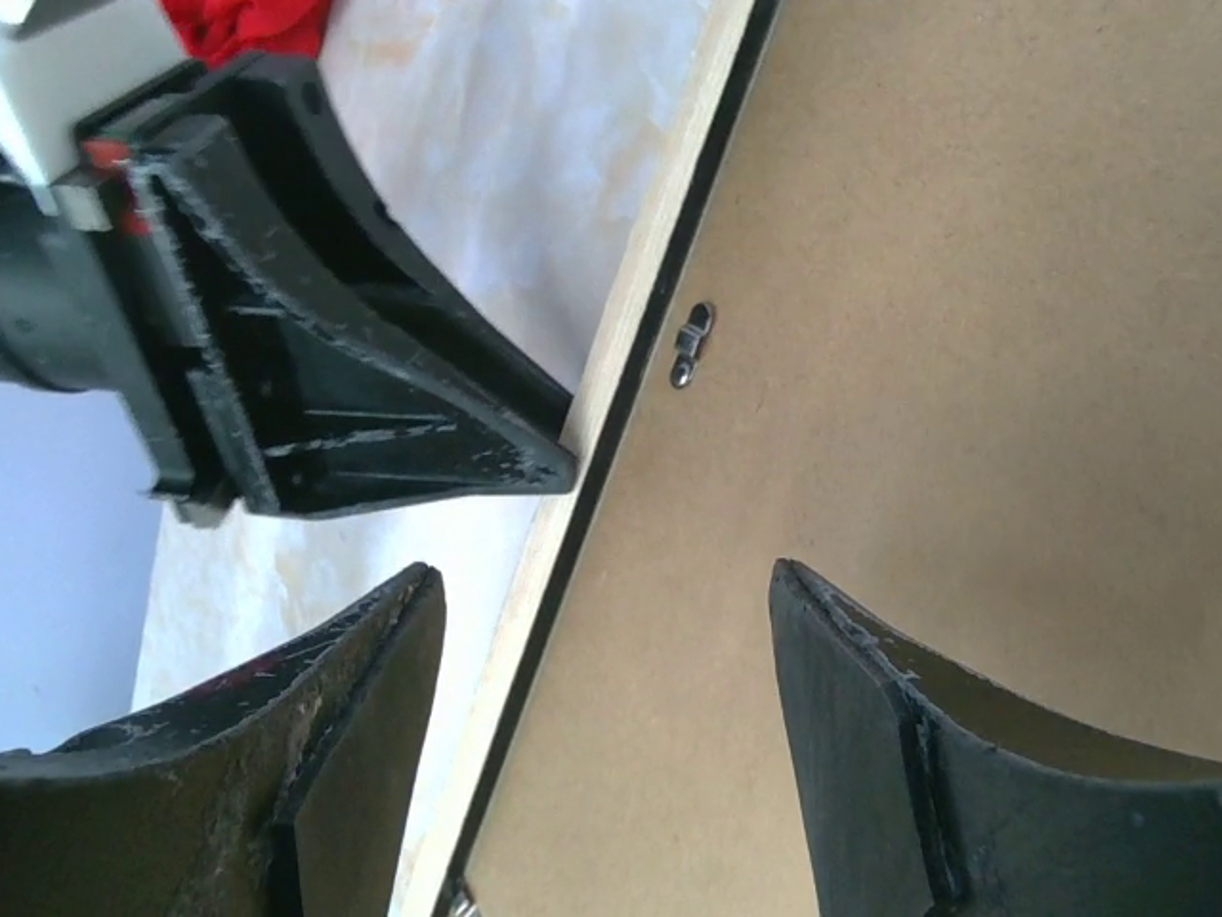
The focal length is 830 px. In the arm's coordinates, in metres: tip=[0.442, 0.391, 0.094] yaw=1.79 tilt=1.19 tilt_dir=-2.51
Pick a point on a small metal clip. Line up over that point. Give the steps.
Small metal clip: pixel (692, 335)
Going straight down, the gripper lands at: (806, 581)
Offset right in the image ≈ -0.030 m
Offset up in the image ≈ 0.065 m
Image right, in the arm's axes = (cos(yaw), sin(yaw)) = (cos(1.79), sin(1.79)) = (-0.217, 0.976)
Image up, in the arm's axes = (-sin(yaw), cos(yaw)) = (-0.976, -0.217)
Move = offset right × image right + offset up × image up = -0.030 × (-0.217, 0.976) + 0.065 × (-0.976, -0.217) = (-0.057, -0.043) m
Goal = tip + move = (0.442, 0.391) + (-0.057, -0.043) = (0.385, 0.348) m
Distance to move = √((-0.057)² + (-0.043)²) = 0.071 m
Lined up before the move (within 0.02 m)? 0.071 ≥ 0.02, so no
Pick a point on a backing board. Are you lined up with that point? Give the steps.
Backing board: pixel (1058, 402)
Going straight down, the gripper lands at: (806, 581)
Offset right in the image ≈ 0.059 m
Offset up in the image ≈ 0.034 m
Image right, in the arm's axes = (cos(yaw), sin(yaw)) = (cos(1.79), sin(1.79)) = (-0.217, 0.976)
Image up, in the arm's axes = (-sin(yaw), cos(yaw)) = (-0.976, -0.217)
Move = offset right × image right + offset up × image up = 0.059 × (-0.217, 0.976) + 0.034 × (-0.976, -0.217) = (-0.046, 0.050) m
Goal = tip + move = (0.442, 0.391) + (-0.046, 0.050) = (0.396, 0.441) m
Distance to move = √((-0.046)² + 0.050²) = 0.068 m
Lined up (within 0.02 m)? 0.068 ≥ 0.02, so no
